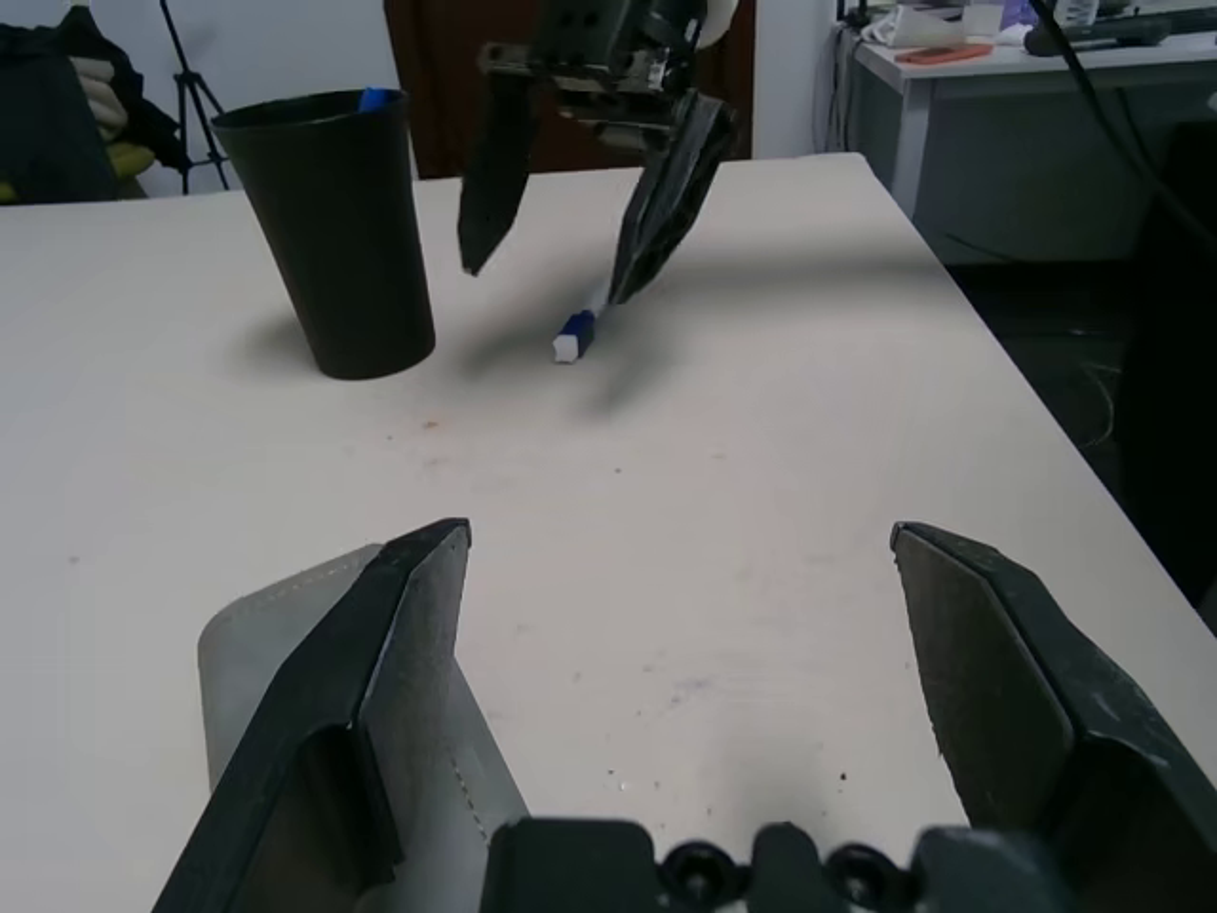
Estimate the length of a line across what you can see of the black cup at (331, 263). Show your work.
Physical size ~ 13.3 cm
Endpoints: (307, 98), (348, 378)
Size in pixels = sqrt((348 - 307)**2 + (378 - 98)**2) = 283 px
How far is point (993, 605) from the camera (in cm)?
8.9
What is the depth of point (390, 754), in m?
0.081
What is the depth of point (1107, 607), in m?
0.203
